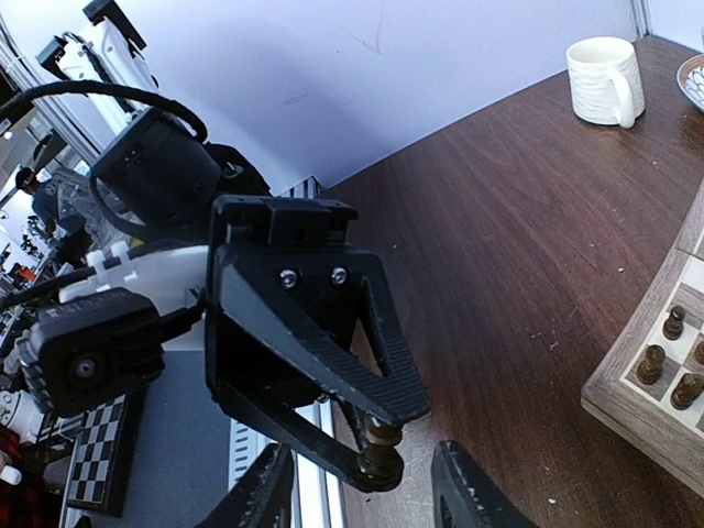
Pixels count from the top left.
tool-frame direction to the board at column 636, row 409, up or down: down
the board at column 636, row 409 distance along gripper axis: 6.3 centimeters
